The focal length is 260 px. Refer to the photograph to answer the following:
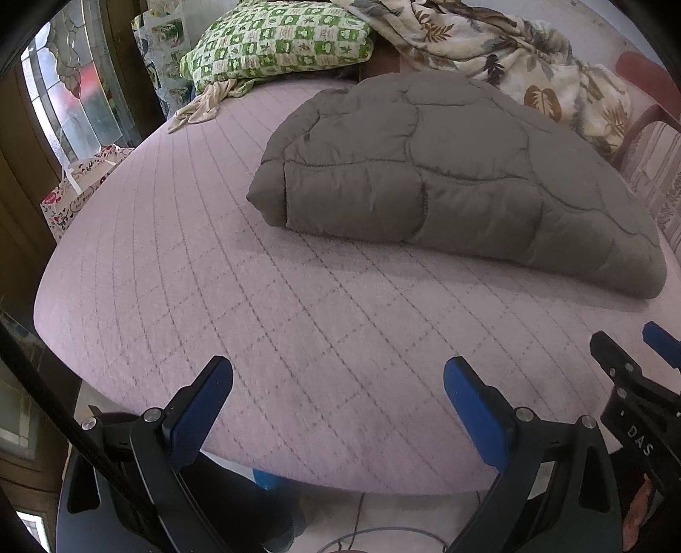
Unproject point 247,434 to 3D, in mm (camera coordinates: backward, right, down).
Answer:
(-149, -62, 101)

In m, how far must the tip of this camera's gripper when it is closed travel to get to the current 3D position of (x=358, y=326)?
0.055

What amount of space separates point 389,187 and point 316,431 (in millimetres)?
166

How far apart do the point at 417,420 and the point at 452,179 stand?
162 mm

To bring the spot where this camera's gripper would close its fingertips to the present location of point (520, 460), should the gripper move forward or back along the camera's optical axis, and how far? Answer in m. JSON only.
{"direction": "back", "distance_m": 0.086}

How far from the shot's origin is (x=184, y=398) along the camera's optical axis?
0.075 metres

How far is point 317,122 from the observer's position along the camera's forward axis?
20.9 cm

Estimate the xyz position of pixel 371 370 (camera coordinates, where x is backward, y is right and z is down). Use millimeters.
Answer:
(-167, 21, 57)

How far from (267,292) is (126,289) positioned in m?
0.164

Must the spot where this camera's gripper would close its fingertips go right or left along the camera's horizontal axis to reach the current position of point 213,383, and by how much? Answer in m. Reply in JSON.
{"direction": "left", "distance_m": 0.050}

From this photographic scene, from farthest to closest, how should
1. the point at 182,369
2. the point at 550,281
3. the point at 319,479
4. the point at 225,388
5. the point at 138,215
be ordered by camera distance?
the point at 138,215, the point at 550,281, the point at 182,369, the point at 319,479, the point at 225,388

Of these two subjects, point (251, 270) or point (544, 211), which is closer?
point (544, 211)

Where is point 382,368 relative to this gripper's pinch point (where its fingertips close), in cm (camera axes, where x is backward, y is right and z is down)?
(-3.7, 2.9, 2.1)

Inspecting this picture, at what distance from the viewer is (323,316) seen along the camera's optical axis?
0.189 meters

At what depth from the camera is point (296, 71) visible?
484 millimetres

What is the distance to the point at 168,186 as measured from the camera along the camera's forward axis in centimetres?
30.1

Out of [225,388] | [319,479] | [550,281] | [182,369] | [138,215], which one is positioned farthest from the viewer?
[138,215]

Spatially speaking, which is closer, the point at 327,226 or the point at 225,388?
the point at 225,388

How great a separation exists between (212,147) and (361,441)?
44.9 cm

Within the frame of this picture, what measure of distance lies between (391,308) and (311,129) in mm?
168

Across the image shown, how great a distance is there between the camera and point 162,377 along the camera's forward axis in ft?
0.537

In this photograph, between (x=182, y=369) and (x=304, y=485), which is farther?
(x=182, y=369)

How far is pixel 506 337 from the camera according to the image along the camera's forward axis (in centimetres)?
17.2

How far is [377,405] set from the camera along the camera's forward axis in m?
0.156

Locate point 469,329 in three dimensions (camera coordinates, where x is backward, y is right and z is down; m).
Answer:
(-0.178, 0.098, 0.034)

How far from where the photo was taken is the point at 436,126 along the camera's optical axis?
170 millimetres

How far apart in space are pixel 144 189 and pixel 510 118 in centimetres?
48.1
